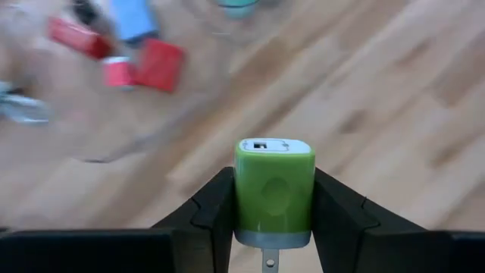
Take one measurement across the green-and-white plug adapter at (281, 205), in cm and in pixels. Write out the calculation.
True size ≈ 2.6 cm
Edges: (237, 205), (311, 205)
Size in pixels = 311 - 237 = 74 px
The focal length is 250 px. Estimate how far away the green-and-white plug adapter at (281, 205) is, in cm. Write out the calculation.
Depth = focal length × true size / size in pixels = 250 × 2.6 / 74 = 8.8 cm
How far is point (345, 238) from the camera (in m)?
0.065
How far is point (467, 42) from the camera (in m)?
0.312
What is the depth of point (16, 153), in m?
0.324
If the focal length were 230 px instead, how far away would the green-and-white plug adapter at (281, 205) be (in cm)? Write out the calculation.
Depth = focal length × true size / size in pixels = 230 × 2.6 / 74 = 8.1 cm
